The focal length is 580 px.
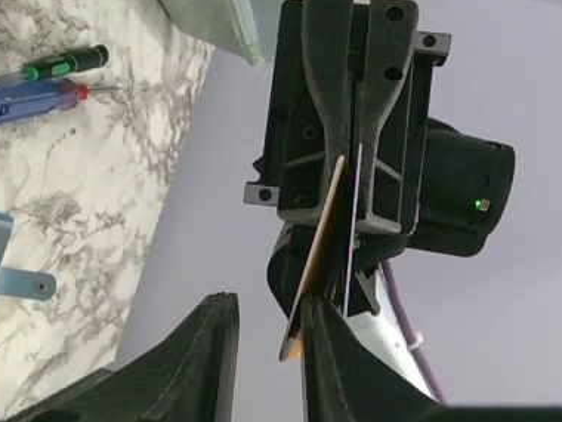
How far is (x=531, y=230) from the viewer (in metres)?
0.865

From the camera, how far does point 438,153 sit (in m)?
0.327

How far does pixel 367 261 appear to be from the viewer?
0.366m

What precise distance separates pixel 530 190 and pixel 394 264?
0.235m

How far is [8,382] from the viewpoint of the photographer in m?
0.525

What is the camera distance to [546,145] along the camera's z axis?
0.871 meters

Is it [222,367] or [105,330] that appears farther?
[105,330]

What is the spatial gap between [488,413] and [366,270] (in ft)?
1.171

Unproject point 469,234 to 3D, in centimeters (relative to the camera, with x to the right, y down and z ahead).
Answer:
(11.2, 1.4, 34.1)

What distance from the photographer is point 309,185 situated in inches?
9.62

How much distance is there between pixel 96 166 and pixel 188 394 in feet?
1.726

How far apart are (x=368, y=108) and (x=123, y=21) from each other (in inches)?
15.52

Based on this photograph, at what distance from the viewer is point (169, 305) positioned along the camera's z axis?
0.878 meters

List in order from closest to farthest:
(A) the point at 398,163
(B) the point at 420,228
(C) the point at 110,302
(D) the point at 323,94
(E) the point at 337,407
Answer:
(E) the point at 337,407
(D) the point at 323,94
(A) the point at 398,163
(B) the point at 420,228
(C) the point at 110,302

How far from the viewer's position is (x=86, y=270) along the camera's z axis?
2.080 feet

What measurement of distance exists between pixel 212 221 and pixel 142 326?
19.1 cm

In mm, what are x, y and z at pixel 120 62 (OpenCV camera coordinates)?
(-153, -140, 558)

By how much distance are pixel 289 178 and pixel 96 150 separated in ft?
1.212

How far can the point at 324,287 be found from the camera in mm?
193

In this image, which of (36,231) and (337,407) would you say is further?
(36,231)

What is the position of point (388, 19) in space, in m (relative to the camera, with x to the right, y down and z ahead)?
(0.045, -0.081, 0.247)

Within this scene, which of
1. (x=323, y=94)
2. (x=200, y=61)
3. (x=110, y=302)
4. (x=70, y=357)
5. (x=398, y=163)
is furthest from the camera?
(x=200, y=61)

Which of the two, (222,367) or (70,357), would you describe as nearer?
(222,367)
